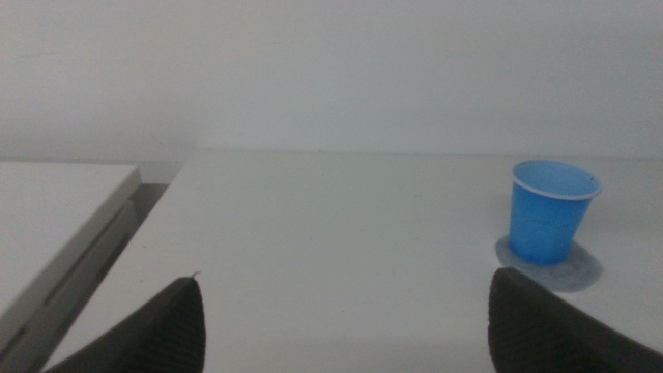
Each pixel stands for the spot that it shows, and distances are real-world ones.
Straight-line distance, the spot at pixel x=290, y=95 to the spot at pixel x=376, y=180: 16.0 centimetres.
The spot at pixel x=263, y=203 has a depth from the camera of 51.5 centimetres.
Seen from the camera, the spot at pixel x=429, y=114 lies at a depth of 61.6 centimetres.
